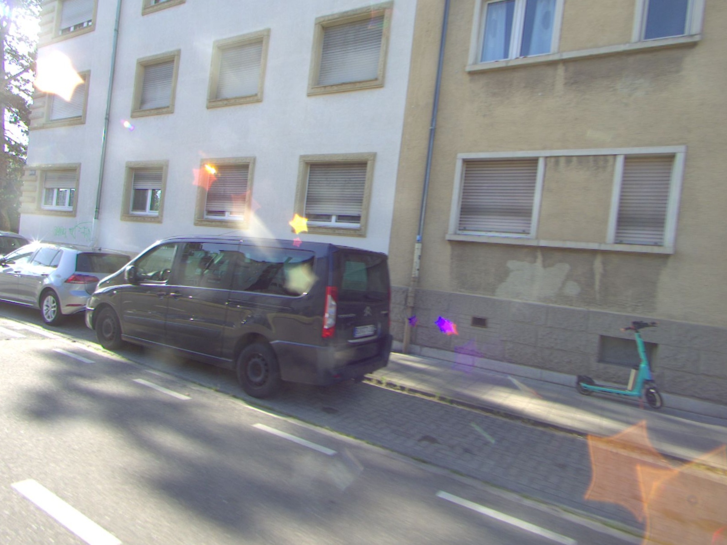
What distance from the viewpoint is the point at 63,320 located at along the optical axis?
26.4ft

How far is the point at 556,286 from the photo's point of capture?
25.6 ft

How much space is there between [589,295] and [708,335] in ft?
5.40

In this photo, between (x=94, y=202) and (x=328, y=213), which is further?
(x=94, y=202)

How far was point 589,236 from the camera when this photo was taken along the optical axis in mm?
7616

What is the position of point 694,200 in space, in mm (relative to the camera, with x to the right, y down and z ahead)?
(5002, -1037, 6939)

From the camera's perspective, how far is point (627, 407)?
21.7ft

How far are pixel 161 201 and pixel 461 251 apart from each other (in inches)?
357

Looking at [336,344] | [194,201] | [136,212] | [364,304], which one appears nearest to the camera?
[336,344]

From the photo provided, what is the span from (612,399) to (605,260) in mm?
2130

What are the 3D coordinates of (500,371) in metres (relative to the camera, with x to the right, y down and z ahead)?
(2.46, 1.71, 8.06)

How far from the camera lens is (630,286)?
725cm

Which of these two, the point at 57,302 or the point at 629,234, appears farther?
the point at 57,302

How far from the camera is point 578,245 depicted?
757 cm

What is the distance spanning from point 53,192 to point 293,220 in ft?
38.7

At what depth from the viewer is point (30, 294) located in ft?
27.5

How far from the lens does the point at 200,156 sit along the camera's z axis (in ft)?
40.8

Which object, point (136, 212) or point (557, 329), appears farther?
point (136, 212)

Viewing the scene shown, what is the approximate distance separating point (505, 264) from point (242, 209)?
6.86 meters

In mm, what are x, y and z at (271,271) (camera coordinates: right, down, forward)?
(-1099, -9, 5337)

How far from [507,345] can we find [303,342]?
4.45 meters

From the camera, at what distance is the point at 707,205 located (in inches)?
271

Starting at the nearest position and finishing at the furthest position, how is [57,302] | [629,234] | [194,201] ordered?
[629,234]
[57,302]
[194,201]
